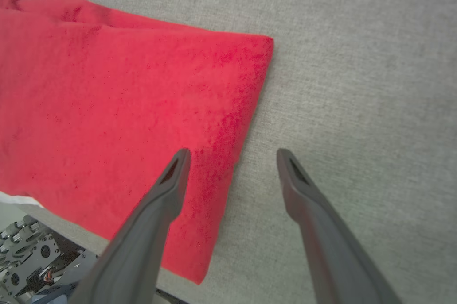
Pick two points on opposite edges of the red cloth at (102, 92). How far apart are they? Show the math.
True size ≈ 15.4 cm
Endpoints: (65, 219), (127, 13)
Apparent size = √((127 - 65)² + (219 - 13)²) = 215 px
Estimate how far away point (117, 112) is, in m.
0.14
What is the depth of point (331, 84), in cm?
13.4
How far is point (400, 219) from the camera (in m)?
0.12
